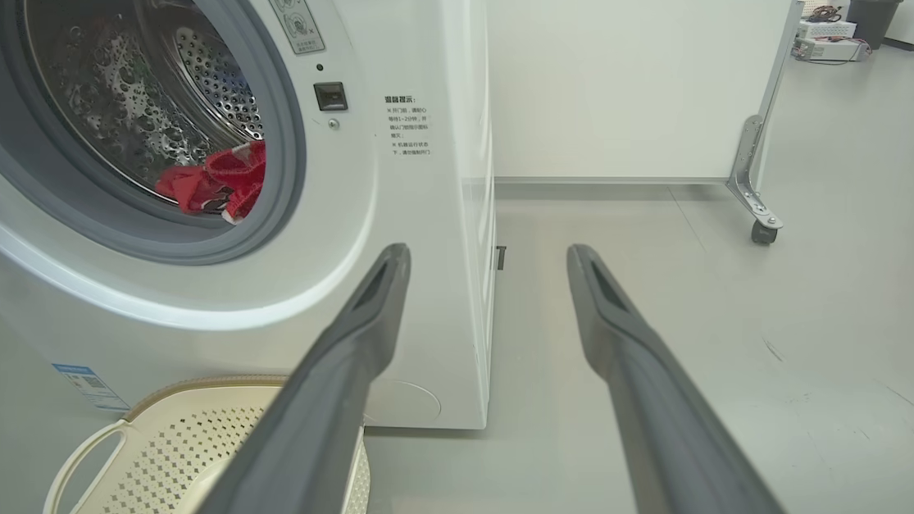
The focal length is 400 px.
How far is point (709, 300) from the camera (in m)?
0.686
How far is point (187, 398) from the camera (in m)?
0.447
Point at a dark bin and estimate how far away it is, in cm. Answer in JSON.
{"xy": [875, 18], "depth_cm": 206.3}
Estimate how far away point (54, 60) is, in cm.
39.5
